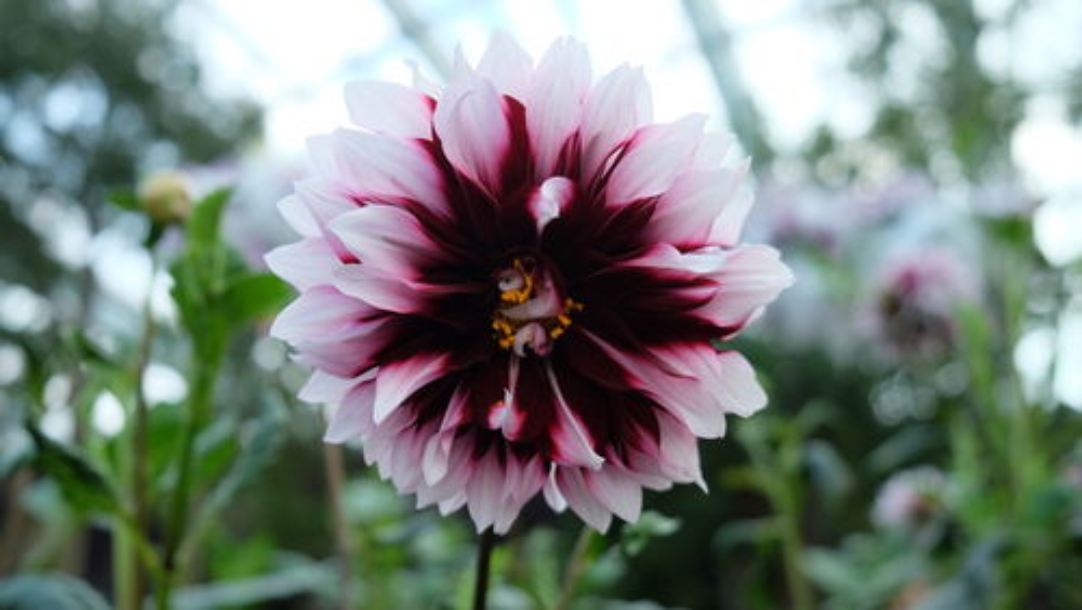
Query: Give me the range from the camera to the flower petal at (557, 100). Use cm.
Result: About 24.5 cm.
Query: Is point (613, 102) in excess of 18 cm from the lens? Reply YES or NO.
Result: YES.
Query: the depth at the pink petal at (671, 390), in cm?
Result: About 24.2 cm.
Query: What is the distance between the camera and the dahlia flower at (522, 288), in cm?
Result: About 24.7 cm.
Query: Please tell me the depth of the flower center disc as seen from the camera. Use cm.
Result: About 24.2 cm.
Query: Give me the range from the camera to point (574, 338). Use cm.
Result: About 25.1 cm.
